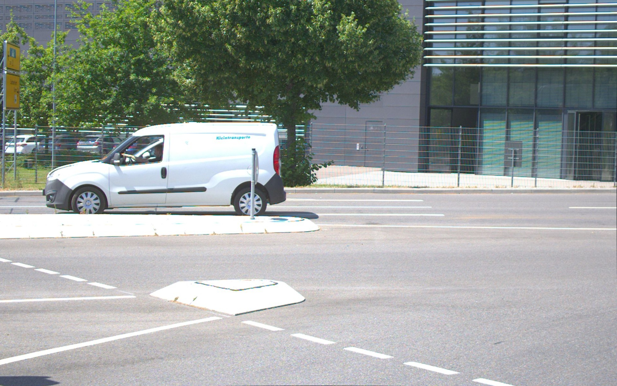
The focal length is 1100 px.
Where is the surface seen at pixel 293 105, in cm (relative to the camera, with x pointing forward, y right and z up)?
(3095, -37, 234)

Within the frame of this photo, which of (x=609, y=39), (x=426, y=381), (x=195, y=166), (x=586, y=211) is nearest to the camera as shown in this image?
(x=426, y=381)

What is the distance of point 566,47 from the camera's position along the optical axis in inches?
2049

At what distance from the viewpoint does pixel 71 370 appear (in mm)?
8067

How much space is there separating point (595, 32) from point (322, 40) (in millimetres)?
29390

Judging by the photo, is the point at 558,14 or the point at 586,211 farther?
the point at 558,14

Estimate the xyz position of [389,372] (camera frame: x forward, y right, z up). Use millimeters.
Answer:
(8208, 618, -1355)

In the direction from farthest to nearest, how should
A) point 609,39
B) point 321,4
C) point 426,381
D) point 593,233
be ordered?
point 609,39
point 321,4
point 593,233
point 426,381

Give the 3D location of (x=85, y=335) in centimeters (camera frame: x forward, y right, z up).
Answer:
(940, -189, -124)

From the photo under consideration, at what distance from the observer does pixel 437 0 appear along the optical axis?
54.9 meters

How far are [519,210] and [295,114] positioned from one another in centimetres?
905

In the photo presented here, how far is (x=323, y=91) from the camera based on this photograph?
33119 millimetres

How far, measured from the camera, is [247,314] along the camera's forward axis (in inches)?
412

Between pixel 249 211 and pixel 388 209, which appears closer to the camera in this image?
pixel 249 211

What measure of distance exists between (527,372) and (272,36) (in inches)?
854

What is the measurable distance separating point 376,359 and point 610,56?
1771 inches

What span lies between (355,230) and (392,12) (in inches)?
455

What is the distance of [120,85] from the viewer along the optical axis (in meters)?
40.6

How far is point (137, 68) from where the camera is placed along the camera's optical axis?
39.5 m

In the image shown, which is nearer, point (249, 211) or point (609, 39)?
point (249, 211)

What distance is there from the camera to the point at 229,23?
2937 cm

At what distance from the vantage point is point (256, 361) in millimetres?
8534

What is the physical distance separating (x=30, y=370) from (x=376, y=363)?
258 cm
